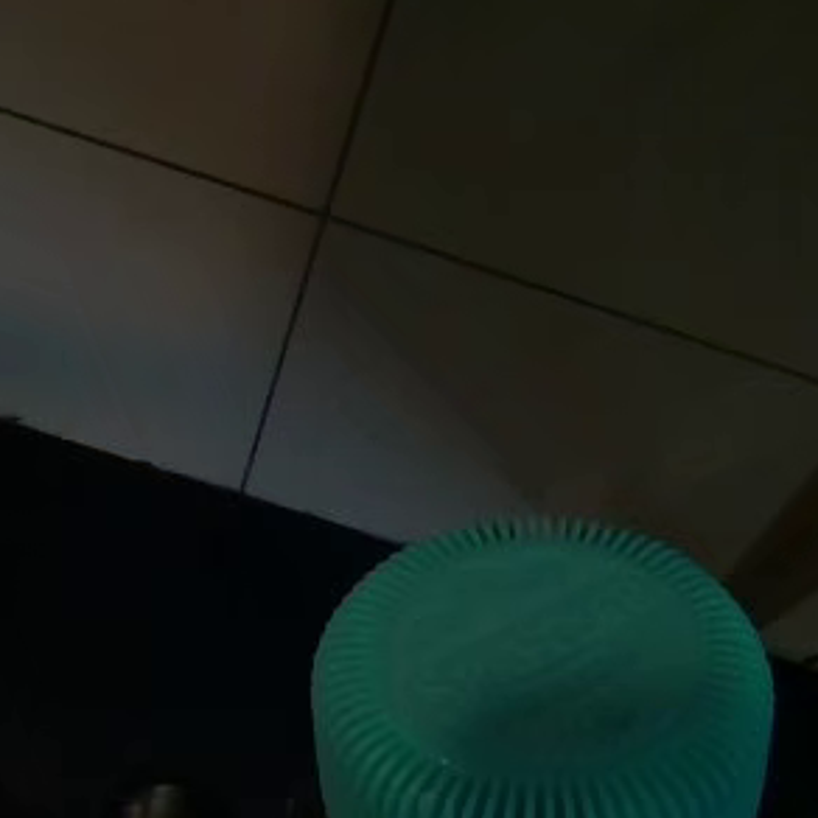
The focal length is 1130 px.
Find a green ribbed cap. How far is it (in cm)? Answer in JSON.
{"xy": [547, 698], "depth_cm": 6.3}
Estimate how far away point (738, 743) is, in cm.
6.8
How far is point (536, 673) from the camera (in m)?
0.06
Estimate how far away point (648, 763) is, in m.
0.07
